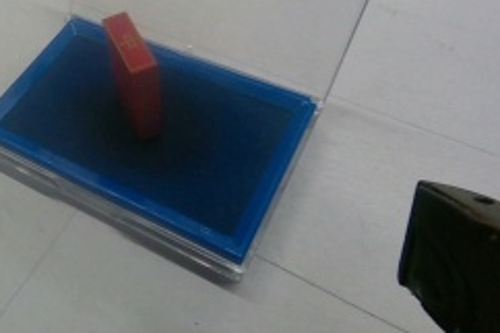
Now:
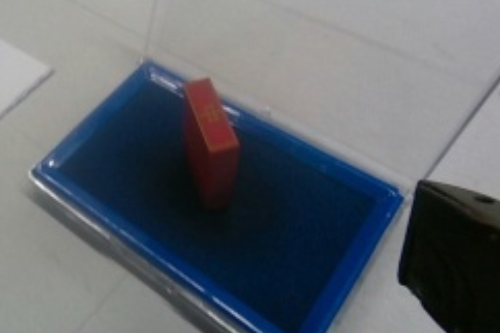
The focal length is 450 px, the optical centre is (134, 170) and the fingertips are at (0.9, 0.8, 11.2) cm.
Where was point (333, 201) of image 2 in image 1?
[255, 117]
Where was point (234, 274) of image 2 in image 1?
[173, 192]
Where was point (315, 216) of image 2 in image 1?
[240, 132]
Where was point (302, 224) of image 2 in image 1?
[229, 140]
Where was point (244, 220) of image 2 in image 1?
[178, 144]
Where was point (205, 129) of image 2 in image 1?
[126, 55]
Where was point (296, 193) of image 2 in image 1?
[222, 114]
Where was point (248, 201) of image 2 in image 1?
[180, 127]
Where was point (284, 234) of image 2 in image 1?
[214, 152]
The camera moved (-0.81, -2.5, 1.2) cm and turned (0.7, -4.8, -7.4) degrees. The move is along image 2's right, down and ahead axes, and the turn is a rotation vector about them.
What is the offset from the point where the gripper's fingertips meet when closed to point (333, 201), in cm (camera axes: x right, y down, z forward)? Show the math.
Match in image 1: (255, 117)
Lens distortion: small
Without the rotation = (255, 117) rotated by (-0.7, 4.8, 7.4) degrees = (302, 140)
Parallax in y = 140 − 201 = -61 px
Pixels from centre = 140 − 170 = -30 px
Depth = (focal length × move down − pixels from centre × move ahead) / parallax = (450 × (-2.5) − (-30) × 1.2) / (-61) = (-1125 − (-36)) / (-61) = -1089 / (-61) = 17.9 cm
Right of the camera = (x − centre x) × depth / focal length = (333 − 134) × 17.9 / 450 = 7.9 cm
Down from the camera = (y − centre y) × depth / focal length = (201 − 170) × 17.9 / 450 = 1.2 cm
Offset = (right, down, depth) − fingertips = (7.9, 1.2, 17.9) − (0.9, 0.8, 11.2) = (7.0, 0.4, 6.7) cm
Would closing now pinch that exact spot? no
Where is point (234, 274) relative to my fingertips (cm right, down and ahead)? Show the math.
Match in image 1: (173, 192)
Lens distortion: small
Without the rotation = (173, 192) rotated by (-0.7, 4.8, 7.4) degrees = (208, 205)
Parallax in y = 205 − 274 = -69 px
Pixels from centre = 205 − 170 = 35 px
Depth = (focal length × move down − pixels from centre × move ahead) / parallax = (450 × (-2.5) − 35 × 1.2) / (-69) = (-1125 − 42) / (-69) = -1167 / (-69) = 16.9 cm
Right of the camera = (x − centre x) × depth / focal length = (234 − 134) × 16.9 / 450 = 3.8 cm
Down from the camera = (y − centre y) × depth / focal length = (274 − 170) × 16.9 / 450 = 3.9 cm
Offset = (right, down, depth) − fingertips = (3.8, 3.9, 16.9) − (0.9, 0.8, 11.2) = (2.9, 3.1, 5.7) cm
Would closing now pinch that exact spot? no
